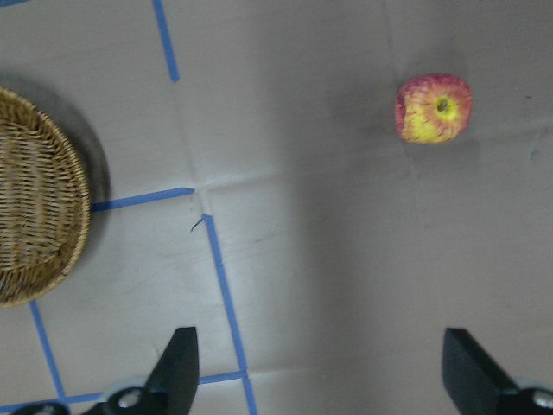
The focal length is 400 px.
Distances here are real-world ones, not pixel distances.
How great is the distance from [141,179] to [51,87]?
5.45 inches

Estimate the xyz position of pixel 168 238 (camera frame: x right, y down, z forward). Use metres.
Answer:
(-0.130, 0.036, 0.461)

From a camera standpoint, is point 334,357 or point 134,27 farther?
point 334,357

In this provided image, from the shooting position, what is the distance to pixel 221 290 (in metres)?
0.470

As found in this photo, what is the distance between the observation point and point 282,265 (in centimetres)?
46.3

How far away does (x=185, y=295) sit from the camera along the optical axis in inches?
18.56

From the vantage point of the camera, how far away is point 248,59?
1.411ft

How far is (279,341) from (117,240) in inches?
8.79

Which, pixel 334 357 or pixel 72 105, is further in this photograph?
pixel 334 357

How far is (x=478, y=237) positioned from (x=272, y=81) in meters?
0.289

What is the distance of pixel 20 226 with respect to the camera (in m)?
0.458

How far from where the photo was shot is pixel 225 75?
43.3 centimetres

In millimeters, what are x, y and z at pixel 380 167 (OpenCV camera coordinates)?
(111, -44, 444)

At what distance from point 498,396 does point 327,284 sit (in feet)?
1.175

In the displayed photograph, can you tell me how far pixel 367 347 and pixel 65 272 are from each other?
0.355 metres

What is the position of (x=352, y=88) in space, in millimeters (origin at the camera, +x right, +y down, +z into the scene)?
(78, -128, 432)

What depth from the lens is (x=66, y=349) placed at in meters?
0.486

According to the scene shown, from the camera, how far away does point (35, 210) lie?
45.4cm

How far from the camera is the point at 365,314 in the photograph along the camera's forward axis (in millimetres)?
470

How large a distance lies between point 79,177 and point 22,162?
0.090 metres

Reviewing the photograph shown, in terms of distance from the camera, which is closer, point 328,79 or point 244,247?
point 328,79
